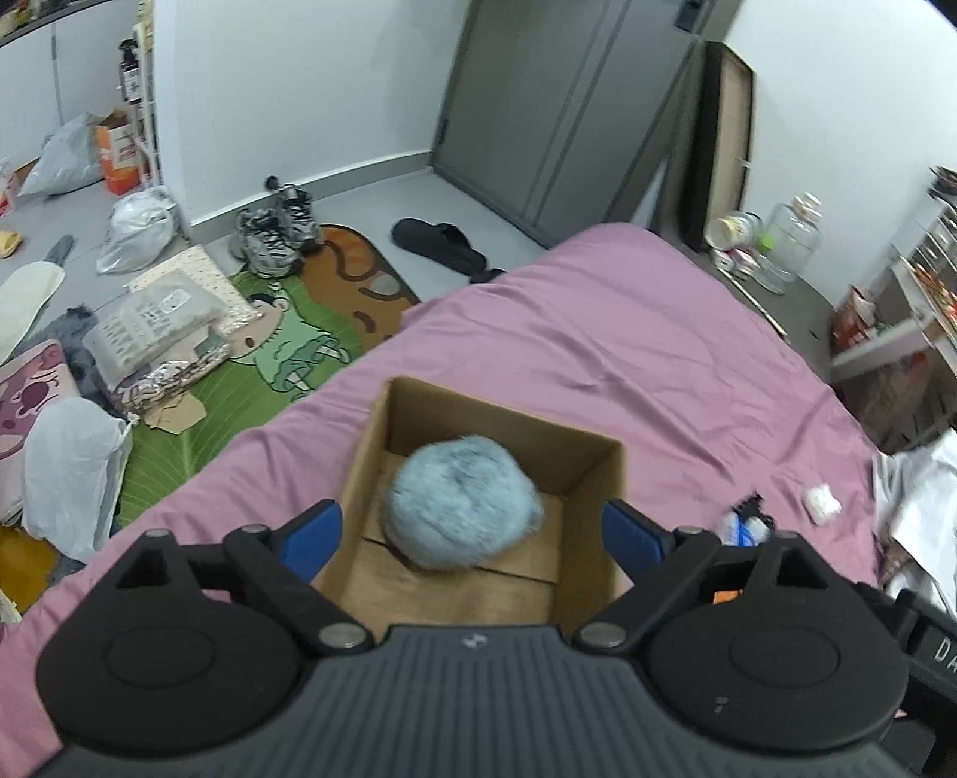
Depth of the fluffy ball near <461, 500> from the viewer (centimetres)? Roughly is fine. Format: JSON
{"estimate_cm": 25}
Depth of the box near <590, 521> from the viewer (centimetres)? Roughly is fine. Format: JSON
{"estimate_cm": 27}
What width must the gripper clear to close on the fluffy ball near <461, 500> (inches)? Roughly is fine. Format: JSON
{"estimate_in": 4}
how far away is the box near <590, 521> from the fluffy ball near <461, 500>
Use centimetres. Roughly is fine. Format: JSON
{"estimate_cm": 9}
